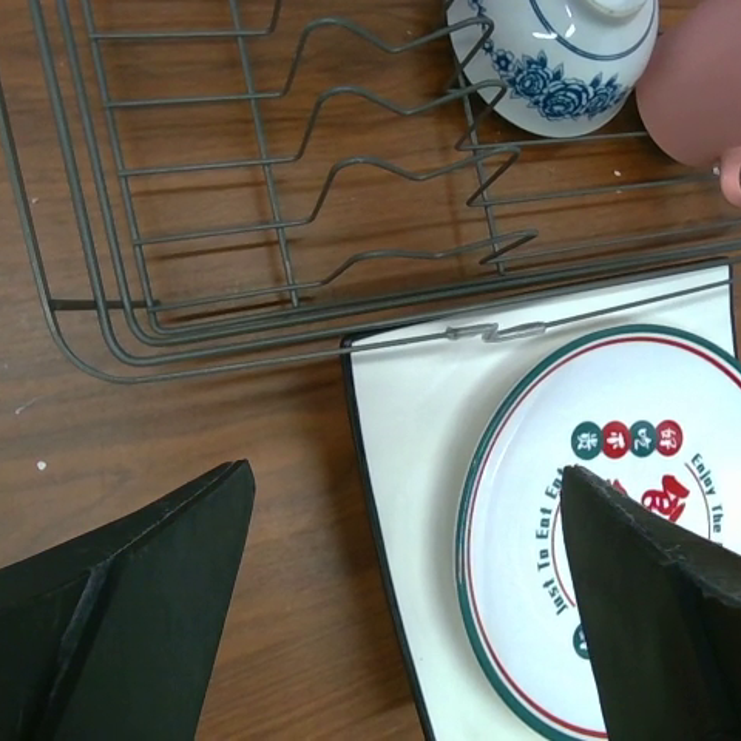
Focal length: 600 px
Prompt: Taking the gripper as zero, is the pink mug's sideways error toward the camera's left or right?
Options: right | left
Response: right

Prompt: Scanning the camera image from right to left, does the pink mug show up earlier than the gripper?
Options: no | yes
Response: yes

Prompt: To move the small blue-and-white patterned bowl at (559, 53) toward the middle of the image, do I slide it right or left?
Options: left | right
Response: left

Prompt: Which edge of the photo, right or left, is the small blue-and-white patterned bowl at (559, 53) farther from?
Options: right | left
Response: left

